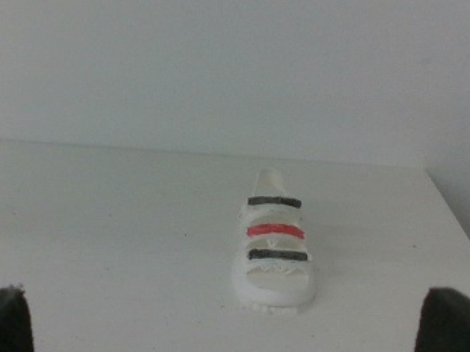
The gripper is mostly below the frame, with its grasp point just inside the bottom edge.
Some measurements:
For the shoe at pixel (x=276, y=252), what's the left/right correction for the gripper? 50 millimeters right
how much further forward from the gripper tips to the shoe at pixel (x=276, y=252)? 276 millimeters
